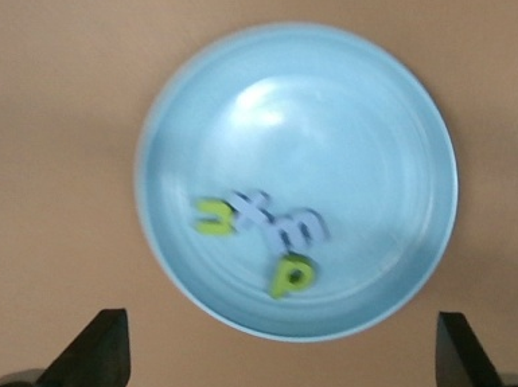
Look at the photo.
the glossy medium blue round plate observed depth (inches): 14
the glossy medium blue round plate real width (inches): 8
